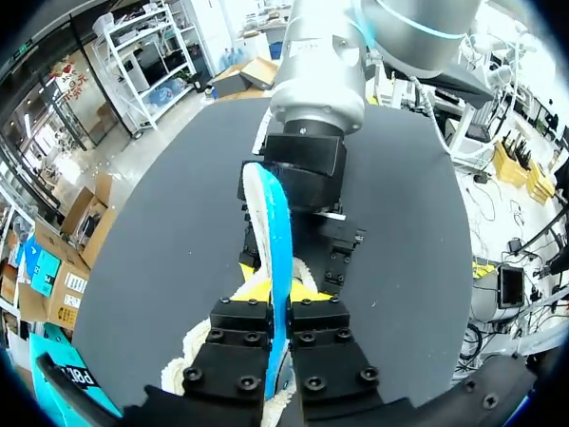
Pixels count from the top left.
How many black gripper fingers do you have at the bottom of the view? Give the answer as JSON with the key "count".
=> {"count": 2}
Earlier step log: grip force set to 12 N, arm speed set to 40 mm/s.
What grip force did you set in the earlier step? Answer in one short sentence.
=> The grip force was set to 12 N.
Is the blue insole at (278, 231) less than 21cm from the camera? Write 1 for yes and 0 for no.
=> 1
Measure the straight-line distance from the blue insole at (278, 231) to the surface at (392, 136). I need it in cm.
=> 36.9
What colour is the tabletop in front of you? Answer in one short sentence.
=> The tabletop is dark grey.
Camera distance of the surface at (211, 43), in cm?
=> 249.1
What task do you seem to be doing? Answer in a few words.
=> Gripping a thin, flexible item
